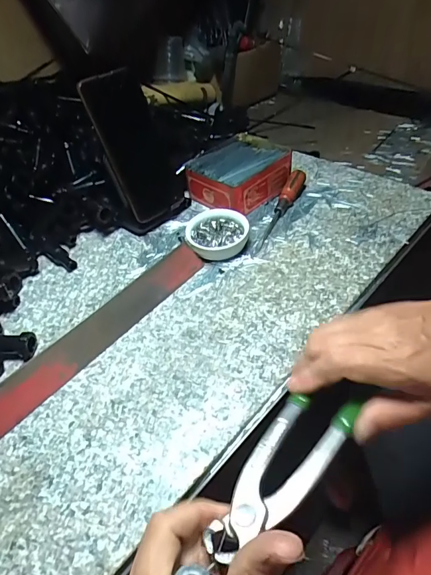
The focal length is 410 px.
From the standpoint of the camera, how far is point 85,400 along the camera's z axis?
0.360 metres

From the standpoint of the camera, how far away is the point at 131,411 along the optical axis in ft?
1.141

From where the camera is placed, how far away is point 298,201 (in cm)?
53.5

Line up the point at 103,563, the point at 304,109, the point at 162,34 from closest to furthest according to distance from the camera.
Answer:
the point at 103,563, the point at 162,34, the point at 304,109

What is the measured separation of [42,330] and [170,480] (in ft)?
0.702

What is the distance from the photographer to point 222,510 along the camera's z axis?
0.709 ft

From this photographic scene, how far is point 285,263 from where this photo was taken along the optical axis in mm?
463

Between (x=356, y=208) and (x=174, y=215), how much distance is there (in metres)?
0.235

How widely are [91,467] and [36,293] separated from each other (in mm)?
232

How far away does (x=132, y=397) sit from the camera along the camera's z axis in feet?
1.173

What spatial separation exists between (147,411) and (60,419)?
0.248ft

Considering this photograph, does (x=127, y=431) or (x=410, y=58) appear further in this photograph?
(x=410, y=58)

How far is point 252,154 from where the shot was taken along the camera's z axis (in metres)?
0.588

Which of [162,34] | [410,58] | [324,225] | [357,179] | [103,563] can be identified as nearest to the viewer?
[103,563]

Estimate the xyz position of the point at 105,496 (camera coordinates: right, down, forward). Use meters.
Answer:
(-0.080, 0.153, 0.299)

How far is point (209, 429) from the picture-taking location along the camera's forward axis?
328 millimetres

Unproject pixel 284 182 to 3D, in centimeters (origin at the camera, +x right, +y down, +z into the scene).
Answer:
(9.5, -14.3, 56.3)

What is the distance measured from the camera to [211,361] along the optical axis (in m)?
0.376

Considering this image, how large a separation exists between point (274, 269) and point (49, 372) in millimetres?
251

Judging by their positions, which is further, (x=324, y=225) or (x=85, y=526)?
(x=324, y=225)

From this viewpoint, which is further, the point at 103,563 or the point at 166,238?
the point at 166,238

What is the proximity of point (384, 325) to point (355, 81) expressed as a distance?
0.675m

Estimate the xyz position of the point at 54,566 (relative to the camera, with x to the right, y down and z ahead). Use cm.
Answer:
(-10.7, 18.5, 27.1)
